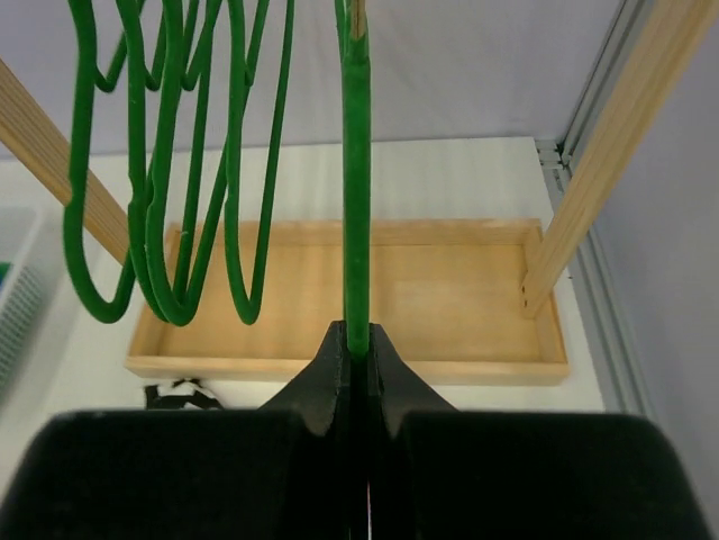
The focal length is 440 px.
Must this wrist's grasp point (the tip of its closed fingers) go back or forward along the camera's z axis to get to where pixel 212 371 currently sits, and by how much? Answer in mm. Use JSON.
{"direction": "forward", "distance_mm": 422}

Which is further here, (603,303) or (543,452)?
(603,303)

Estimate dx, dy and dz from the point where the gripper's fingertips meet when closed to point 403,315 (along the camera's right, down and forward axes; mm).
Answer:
(59, 39, 486)

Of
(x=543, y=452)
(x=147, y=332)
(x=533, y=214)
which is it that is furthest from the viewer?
(x=533, y=214)

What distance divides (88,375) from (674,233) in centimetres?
80.3

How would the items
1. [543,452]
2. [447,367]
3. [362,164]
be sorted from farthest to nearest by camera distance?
[447,367]
[362,164]
[543,452]

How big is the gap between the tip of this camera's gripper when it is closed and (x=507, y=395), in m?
0.486

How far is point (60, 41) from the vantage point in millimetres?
651

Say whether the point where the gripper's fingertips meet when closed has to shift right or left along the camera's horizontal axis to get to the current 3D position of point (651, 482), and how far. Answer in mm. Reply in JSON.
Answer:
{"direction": "right", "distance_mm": 22}

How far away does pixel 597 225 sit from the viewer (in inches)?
28.53

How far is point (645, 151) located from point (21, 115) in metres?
0.711

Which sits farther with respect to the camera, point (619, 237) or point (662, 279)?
point (619, 237)

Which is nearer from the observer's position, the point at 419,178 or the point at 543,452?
the point at 543,452

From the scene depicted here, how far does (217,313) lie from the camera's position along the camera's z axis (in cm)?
65.4

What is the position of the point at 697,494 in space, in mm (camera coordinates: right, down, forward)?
(386, 254, 504)

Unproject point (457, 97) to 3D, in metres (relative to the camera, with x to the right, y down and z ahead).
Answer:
(0.159, -0.301, 0.743)

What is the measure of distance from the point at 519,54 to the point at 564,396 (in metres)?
0.511

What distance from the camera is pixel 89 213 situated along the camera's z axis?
46.1 cm

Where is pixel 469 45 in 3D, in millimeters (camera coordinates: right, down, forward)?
(159, -347, 662)

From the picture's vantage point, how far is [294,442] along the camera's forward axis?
4.0 cm

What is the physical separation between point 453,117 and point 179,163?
0.515 meters

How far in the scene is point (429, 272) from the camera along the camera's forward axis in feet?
2.189

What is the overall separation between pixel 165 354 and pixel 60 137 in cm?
32.1

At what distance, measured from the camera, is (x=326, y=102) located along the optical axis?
2.462 feet

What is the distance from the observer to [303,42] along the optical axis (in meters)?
0.655

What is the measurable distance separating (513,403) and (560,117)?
51.8 centimetres

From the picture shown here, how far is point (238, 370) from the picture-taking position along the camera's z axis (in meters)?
0.564
